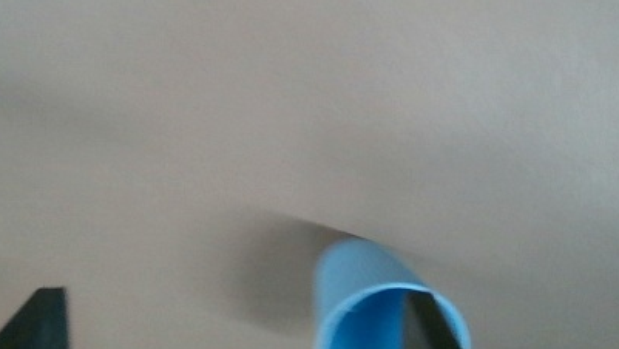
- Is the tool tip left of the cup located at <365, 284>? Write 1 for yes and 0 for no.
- 1
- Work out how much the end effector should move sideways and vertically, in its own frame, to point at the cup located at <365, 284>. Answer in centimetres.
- 5.9 cm right; 4.6 cm down.
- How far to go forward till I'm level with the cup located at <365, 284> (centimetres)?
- Approx. 14.4 cm.
